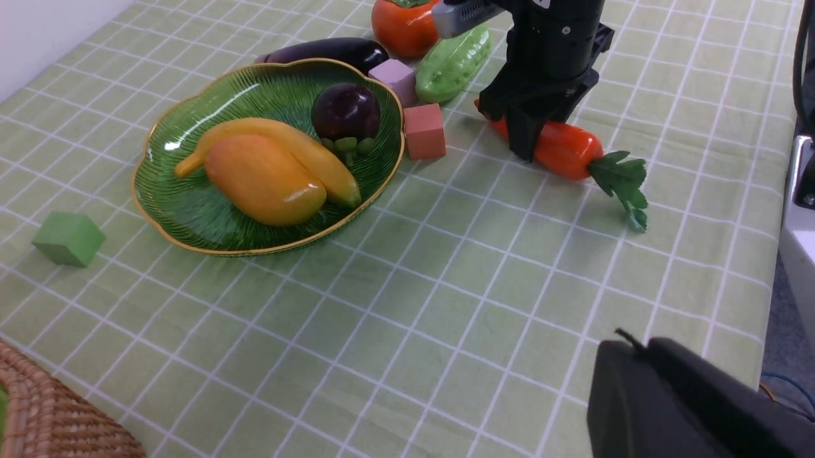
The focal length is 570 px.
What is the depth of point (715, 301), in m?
0.420
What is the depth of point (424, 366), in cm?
41.7
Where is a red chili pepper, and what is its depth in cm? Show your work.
Position in the image: (563, 147)
Endpoints: (542, 129), (645, 198)
Apparent size = sqrt((645 - 542)^2 + (198 - 129)^2) = 124 px
Physical size ≈ 9.9 cm
Depth = focal length * physical size / apparent size = 570 * 9.9 / 124 = 45.5 cm
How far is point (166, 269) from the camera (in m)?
0.481
